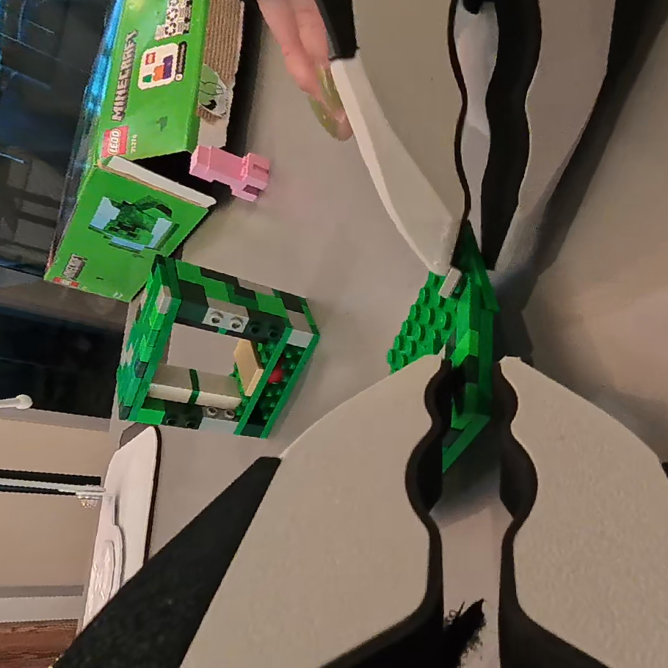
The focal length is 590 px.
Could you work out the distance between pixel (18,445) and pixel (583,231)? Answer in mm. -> 4020 millimetres
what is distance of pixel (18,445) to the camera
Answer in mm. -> 3711 millimetres
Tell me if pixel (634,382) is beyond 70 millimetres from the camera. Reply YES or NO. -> YES
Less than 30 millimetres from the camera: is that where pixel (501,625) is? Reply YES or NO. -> NO
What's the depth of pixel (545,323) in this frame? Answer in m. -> 0.152 metres
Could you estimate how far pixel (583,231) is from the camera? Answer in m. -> 0.148 metres
